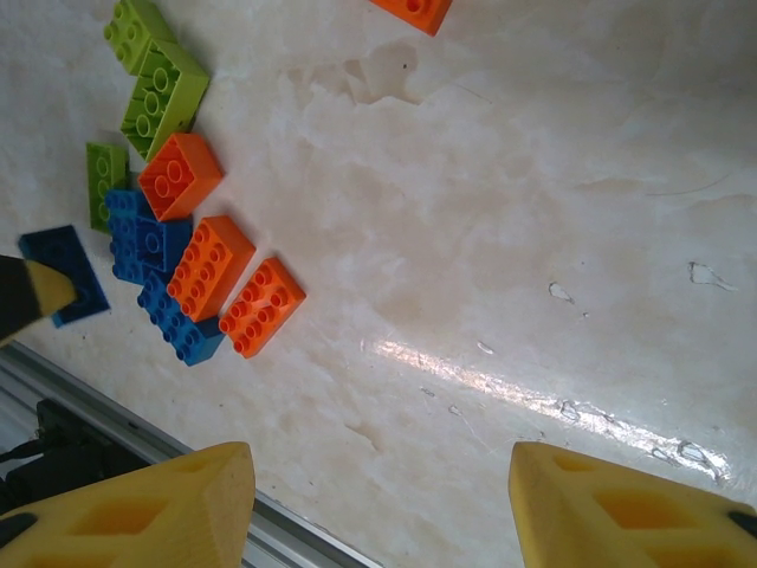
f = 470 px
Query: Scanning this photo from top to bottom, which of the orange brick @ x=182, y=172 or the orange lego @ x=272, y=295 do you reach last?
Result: the orange lego
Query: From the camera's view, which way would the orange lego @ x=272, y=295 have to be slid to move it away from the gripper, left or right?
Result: left
